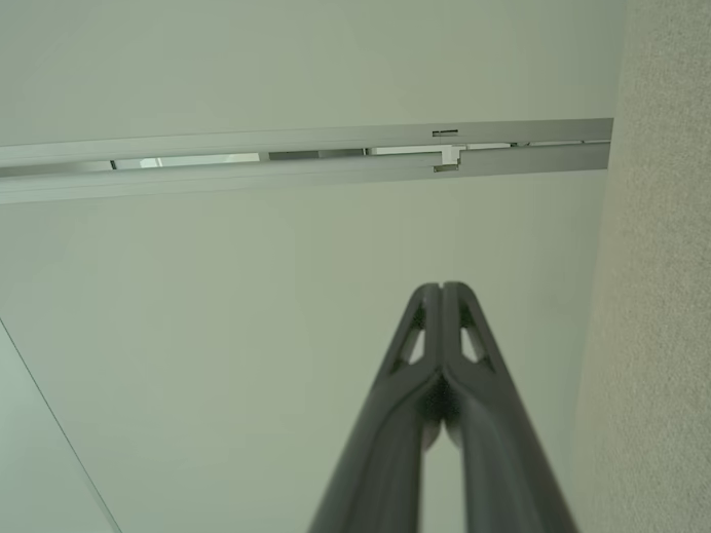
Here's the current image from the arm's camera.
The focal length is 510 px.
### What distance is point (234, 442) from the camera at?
99.0 cm

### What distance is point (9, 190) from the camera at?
78.6 cm

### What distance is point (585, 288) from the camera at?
74.8 cm

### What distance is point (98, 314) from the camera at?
88.3 cm

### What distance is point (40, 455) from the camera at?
105.7 cm

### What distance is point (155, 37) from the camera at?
65.8 cm

